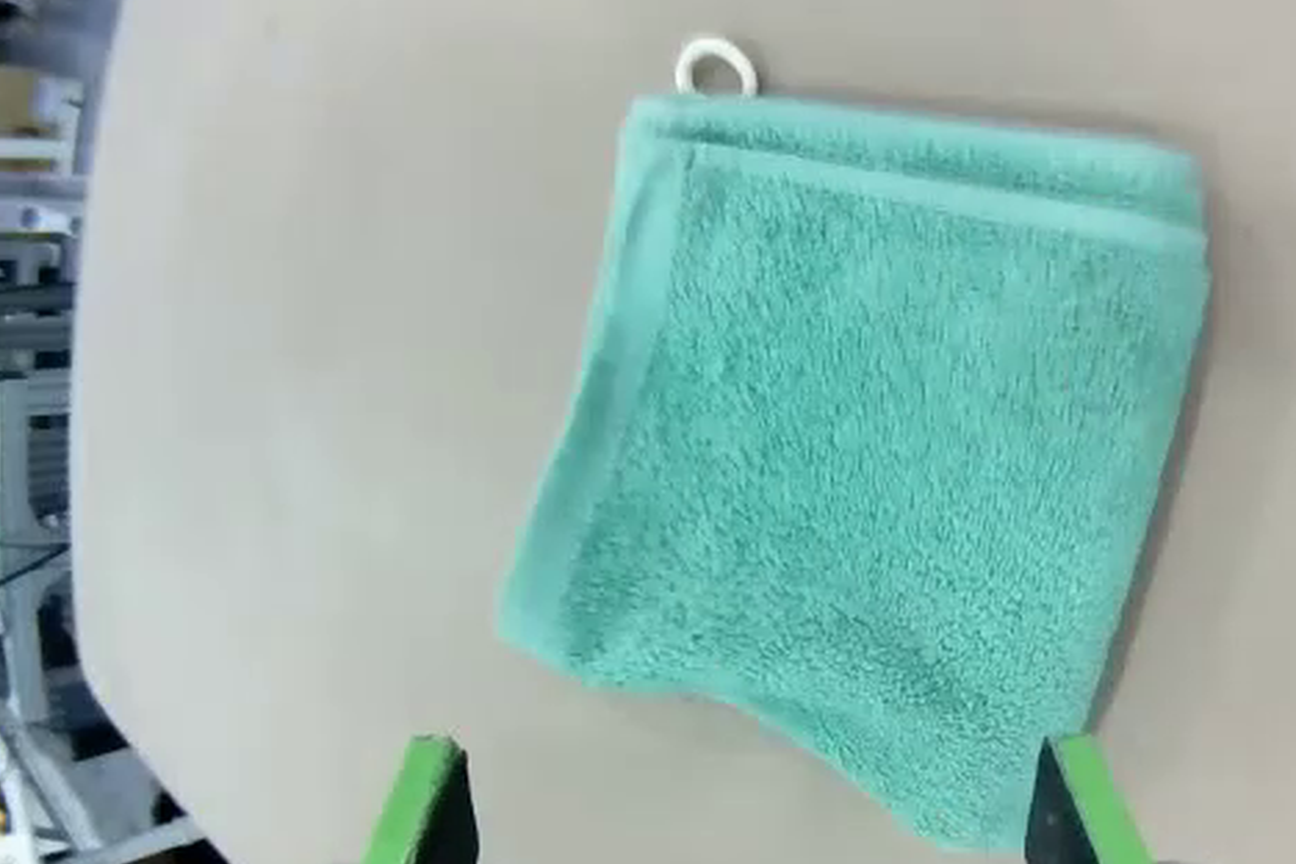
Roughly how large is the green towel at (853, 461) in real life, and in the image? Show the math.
Actual size ≈ 17.7 cm
Edge pixels: (784, 733), (941, 121)
Apparent size = √((941 - 784)² + (733 - 121)²) = 632 px
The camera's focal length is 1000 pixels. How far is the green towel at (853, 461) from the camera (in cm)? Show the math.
Depth = focal length × actual size / apparent size = 1000 × 17.7 / 632 = 28.0 cm
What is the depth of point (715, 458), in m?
0.287
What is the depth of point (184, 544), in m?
0.521
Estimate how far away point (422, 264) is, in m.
0.375
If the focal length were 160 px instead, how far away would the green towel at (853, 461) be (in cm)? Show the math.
Depth = focal length × actual size / apparent size = 160 × 17.7 / 632 = 4.5 cm
